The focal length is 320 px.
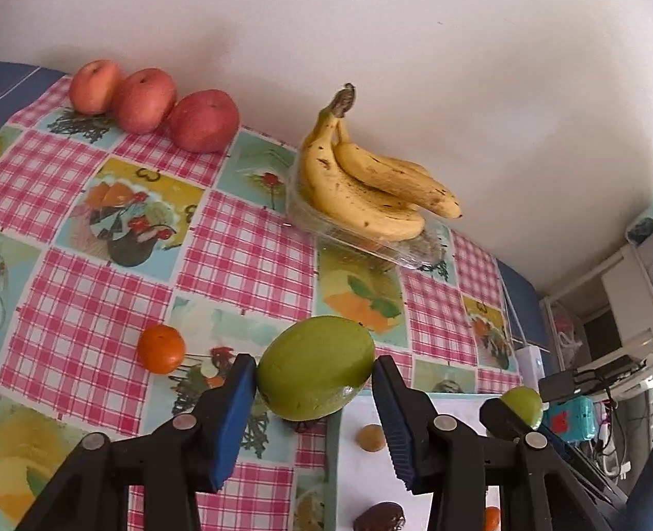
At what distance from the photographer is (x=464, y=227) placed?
518 millimetres

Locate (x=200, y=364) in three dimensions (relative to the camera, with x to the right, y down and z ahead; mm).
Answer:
(-96, 76, 221)

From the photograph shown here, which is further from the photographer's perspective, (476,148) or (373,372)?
(476,148)

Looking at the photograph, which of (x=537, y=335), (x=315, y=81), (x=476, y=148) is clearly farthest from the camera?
(x=537, y=335)

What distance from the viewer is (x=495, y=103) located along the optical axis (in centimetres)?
33.9

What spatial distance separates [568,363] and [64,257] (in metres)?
0.887

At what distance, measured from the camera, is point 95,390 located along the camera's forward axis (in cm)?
16.8

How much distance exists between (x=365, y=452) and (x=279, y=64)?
0.426 metres

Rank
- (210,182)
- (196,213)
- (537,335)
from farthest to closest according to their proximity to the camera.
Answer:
(537,335), (210,182), (196,213)

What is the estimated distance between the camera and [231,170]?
1.109 feet

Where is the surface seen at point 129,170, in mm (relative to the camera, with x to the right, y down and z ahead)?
(-196, -98, 264)

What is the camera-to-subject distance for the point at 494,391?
37.0cm

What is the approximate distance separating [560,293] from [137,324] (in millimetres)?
819

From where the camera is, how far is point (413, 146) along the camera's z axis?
40.7 centimetres

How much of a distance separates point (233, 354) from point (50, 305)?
158 mm

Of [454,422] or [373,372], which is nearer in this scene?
[454,422]

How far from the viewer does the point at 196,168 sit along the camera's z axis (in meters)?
0.314

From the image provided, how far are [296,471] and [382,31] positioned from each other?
448 mm

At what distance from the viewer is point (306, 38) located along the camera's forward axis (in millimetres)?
299

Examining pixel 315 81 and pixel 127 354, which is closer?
pixel 127 354

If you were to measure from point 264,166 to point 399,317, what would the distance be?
238 millimetres

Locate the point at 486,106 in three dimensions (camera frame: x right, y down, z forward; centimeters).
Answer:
(21.4, -21.3, 34.5)

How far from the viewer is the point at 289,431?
0.229 metres
